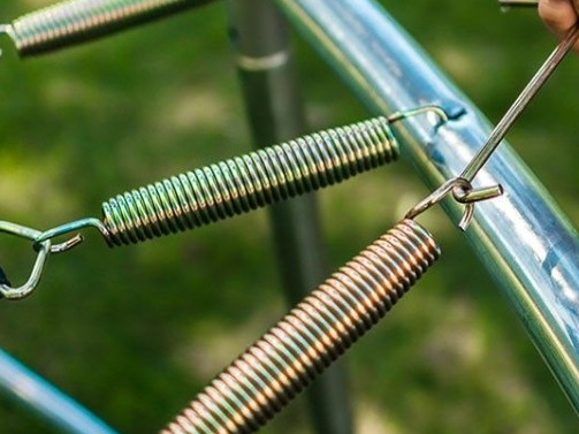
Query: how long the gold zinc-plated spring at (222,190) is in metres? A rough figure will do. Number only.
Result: 0.19
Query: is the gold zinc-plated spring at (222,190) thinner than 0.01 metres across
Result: no
